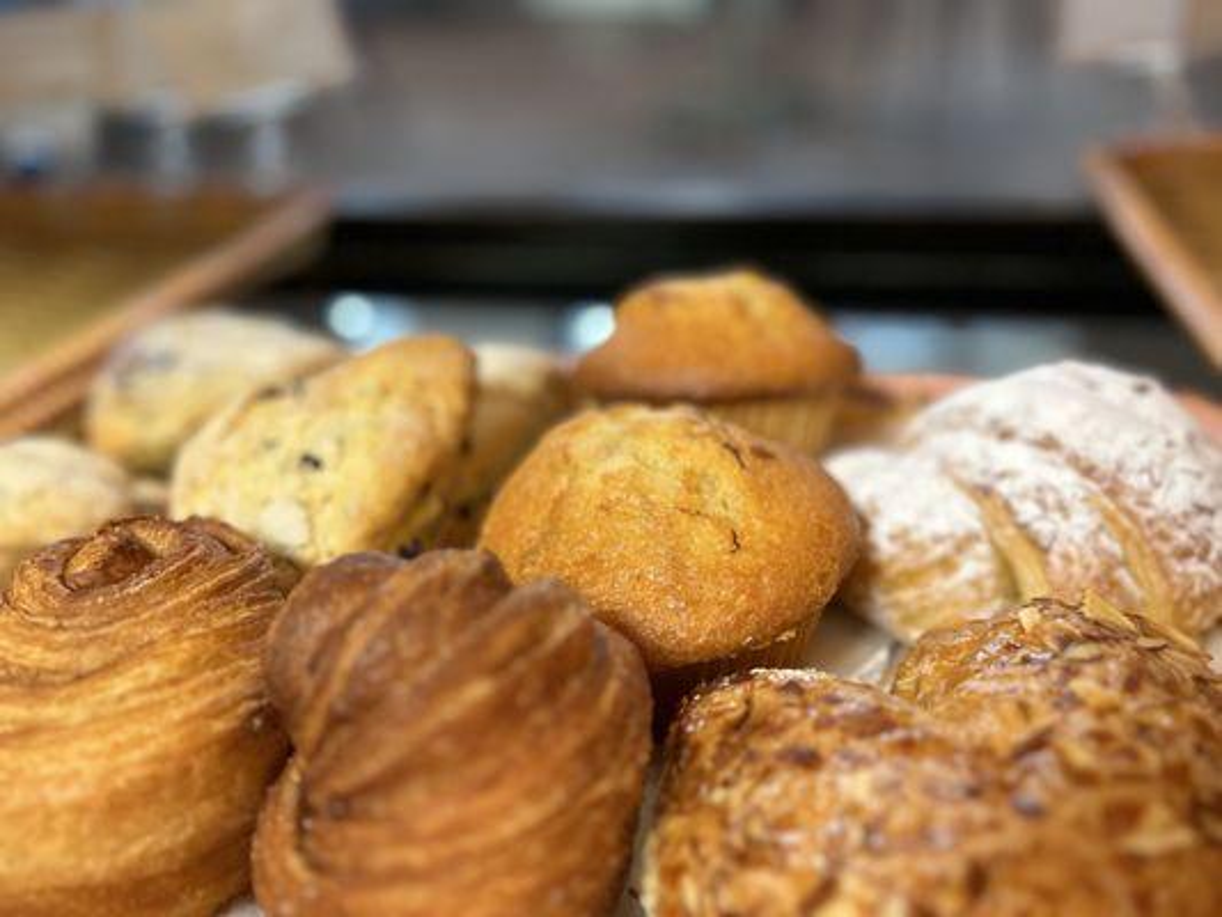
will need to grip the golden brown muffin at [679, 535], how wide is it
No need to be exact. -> Approximately 3 inches
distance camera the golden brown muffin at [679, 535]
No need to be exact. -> Approximately 19 inches
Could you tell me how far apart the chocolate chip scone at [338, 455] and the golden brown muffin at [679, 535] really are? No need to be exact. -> Approximately 4 inches
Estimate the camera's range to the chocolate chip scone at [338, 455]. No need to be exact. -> Approximately 21 inches
